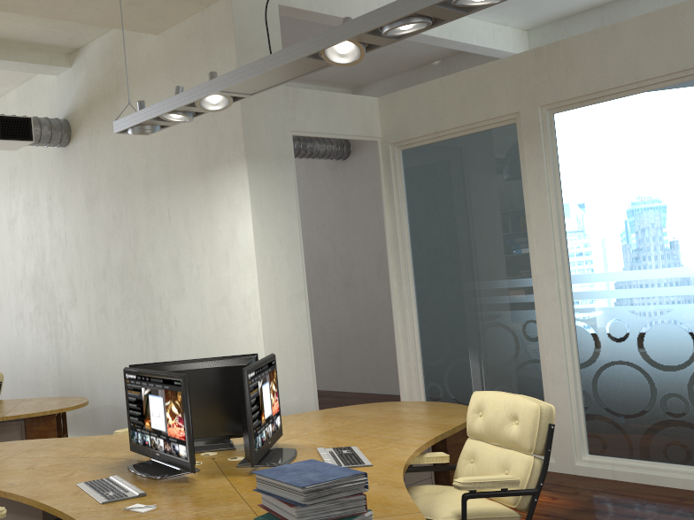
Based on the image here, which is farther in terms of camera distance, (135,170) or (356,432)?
(135,170)

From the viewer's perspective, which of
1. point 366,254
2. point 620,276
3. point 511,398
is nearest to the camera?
point 511,398

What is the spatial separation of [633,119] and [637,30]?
64cm

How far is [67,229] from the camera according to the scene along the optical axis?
332 inches

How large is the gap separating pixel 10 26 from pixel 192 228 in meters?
2.72

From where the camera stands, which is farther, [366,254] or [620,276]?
[366,254]

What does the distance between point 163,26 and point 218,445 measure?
13.3 ft

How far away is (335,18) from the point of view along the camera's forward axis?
752 cm

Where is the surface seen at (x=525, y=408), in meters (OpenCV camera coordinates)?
(0.88, 0.76, 4.30)

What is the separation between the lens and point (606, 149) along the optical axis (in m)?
6.57

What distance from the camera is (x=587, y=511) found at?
576 cm

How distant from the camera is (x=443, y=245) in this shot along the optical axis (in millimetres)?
7526

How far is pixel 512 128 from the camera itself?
7041 mm

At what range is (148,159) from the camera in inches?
290

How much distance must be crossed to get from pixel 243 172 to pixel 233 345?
4.84ft

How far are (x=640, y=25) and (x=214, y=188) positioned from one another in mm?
3384

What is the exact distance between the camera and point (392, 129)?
7727mm

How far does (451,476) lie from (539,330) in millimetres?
1951

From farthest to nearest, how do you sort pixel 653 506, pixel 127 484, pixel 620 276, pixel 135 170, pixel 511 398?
pixel 135 170 → pixel 620 276 → pixel 653 506 → pixel 511 398 → pixel 127 484

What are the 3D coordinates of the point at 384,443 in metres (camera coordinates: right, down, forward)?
(0.21, 1.06, 4.68)

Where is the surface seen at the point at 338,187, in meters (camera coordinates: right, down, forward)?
(-0.14, -1.09, 12.04)

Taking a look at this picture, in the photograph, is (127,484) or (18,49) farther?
(18,49)

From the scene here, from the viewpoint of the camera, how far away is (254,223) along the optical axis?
647 centimetres
